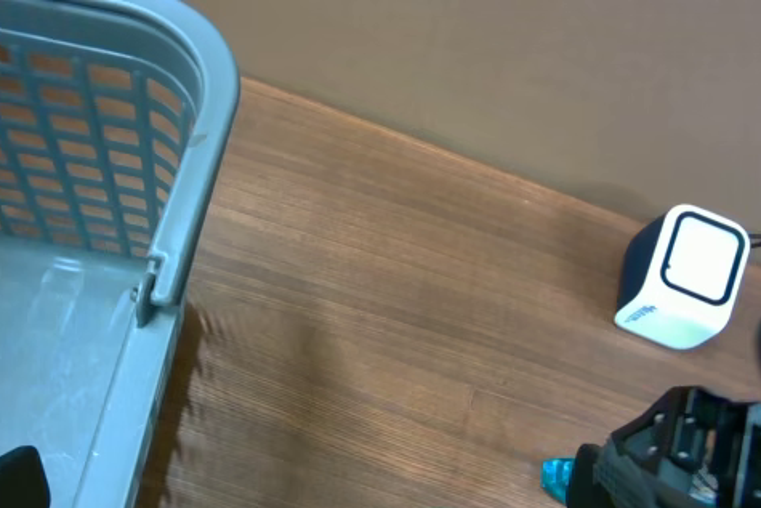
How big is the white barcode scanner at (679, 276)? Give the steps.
Physical span ~ 14.0 cm
Endpoints: (658, 342), (702, 210)
Span in pixels = sqrt((702 - 658)**2 + (342 - 210)**2) = 139 px
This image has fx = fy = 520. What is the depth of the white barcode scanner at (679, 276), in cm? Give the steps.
Distance = focal length * physical span / span in pixels = 520 * 14.0 / 139 = 52.4 cm
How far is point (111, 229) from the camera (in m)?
0.452
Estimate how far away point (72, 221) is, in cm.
45.8
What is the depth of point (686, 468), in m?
0.295
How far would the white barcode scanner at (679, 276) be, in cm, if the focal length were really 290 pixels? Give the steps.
Distance = focal length * physical span / span in pixels = 290 * 14.0 / 139 = 29.2 cm
